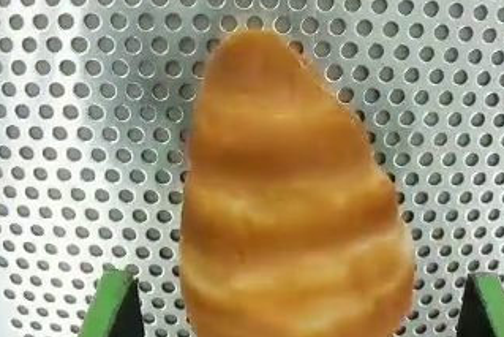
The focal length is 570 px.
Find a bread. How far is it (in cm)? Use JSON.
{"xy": [296, 255], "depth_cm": 14.2}
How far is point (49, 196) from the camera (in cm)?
17.6
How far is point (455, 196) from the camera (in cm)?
18.9
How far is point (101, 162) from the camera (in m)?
0.17
